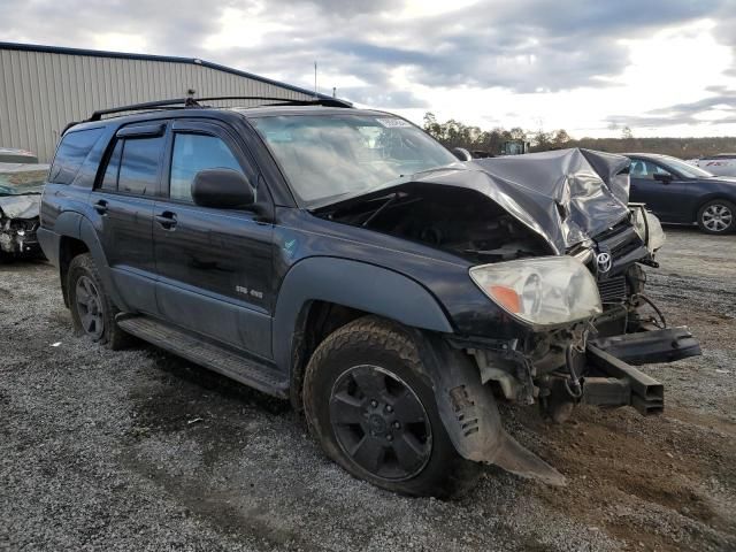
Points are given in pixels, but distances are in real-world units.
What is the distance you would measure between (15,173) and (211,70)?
13934 mm

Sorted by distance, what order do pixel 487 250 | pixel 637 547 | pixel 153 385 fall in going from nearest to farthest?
pixel 637 547, pixel 487 250, pixel 153 385

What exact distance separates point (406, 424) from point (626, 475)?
1.23 meters

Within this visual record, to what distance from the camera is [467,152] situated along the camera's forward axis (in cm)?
515

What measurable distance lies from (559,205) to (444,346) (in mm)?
1012

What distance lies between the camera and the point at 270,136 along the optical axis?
3441 millimetres

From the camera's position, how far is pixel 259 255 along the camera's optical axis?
3238 millimetres

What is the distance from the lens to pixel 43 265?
9211mm

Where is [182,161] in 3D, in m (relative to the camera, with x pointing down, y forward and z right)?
(-0.76, 3.91, -1.24)

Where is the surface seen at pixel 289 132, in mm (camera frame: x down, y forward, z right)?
(-866, 3555, -476)

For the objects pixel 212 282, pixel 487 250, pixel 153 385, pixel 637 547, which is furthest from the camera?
pixel 153 385

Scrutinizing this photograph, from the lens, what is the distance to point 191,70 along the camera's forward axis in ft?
71.5

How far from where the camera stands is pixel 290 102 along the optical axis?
4242 millimetres

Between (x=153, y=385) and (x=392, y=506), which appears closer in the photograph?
(x=392, y=506)

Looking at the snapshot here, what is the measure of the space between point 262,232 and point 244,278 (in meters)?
0.32

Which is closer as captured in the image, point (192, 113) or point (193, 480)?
point (193, 480)

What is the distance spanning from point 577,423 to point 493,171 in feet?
5.26

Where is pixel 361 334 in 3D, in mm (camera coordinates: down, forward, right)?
(276, 2793, -30)

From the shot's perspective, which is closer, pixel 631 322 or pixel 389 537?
pixel 389 537

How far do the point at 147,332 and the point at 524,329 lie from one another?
2.89 metres

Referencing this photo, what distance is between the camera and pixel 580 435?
11.3 ft

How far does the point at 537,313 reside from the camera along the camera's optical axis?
95.9 inches

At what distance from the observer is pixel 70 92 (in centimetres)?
1922
